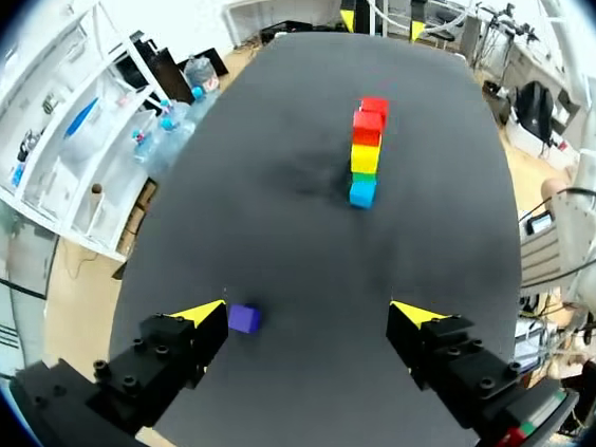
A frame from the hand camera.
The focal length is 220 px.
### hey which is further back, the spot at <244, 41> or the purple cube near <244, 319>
I think the spot at <244, 41>.

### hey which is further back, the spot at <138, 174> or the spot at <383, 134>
I think the spot at <138, 174>.

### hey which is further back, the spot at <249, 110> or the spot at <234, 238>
I think the spot at <249, 110>.

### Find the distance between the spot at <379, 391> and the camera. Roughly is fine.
The depth is 21 centimeters.

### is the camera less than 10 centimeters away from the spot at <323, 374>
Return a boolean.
false

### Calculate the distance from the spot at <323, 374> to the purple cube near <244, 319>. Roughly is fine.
roughly 12 centimeters

